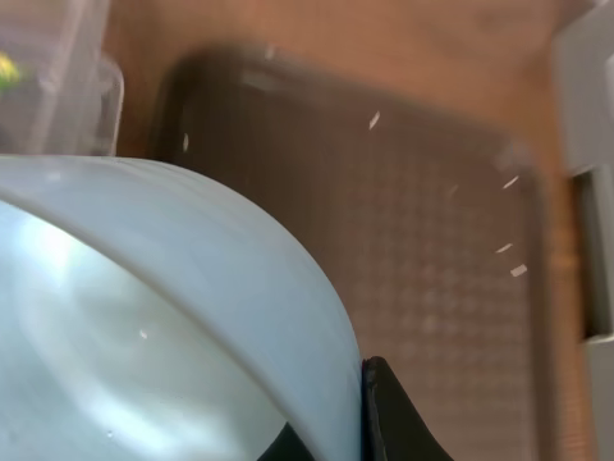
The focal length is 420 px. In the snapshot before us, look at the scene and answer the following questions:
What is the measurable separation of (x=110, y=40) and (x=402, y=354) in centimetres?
26.4

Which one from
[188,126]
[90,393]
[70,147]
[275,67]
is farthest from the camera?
[275,67]

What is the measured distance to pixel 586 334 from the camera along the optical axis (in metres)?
0.33

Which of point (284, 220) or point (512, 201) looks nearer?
point (284, 220)

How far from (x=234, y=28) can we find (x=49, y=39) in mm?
108

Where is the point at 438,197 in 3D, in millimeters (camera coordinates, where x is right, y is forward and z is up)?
(101, 312, 25)

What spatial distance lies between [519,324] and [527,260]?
0.05 meters

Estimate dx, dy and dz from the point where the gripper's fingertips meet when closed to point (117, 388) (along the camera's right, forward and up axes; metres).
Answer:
(-0.059, 0.020, -0.008)

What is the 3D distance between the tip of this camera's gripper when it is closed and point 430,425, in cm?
21.0

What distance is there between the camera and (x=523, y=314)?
0.32 metres

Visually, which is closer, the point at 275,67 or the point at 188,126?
the point at 188,126

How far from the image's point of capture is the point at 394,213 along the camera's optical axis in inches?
11.60

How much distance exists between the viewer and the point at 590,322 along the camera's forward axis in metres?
0.33

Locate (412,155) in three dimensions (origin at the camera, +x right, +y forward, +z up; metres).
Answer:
(0.081, 0.312, 0.057)

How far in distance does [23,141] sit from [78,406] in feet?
0.55

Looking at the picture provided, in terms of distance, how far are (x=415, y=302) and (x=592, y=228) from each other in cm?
19.2

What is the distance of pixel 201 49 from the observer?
0.27 metres

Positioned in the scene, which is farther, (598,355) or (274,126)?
(598,355)

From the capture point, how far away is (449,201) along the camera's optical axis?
12.39 inches

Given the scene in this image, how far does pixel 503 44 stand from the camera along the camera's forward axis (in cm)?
38.4

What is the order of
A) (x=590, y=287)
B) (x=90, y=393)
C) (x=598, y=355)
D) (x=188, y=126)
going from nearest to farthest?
(x=90, y=393), (x=188, y=126), (x=598, y=355), (x=590, y=287)

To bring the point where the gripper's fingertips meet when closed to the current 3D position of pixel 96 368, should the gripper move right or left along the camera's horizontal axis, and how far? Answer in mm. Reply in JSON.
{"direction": "left", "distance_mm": 64}

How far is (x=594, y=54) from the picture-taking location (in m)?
0.36

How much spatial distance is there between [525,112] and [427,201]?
0.522 feet

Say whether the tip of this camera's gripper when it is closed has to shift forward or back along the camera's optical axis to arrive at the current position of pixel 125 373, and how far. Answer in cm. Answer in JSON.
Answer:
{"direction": "forward", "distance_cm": 2.0}

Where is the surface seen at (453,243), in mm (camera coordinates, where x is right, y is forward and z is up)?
(112, 307, -10)

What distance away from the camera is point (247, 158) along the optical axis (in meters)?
0.27
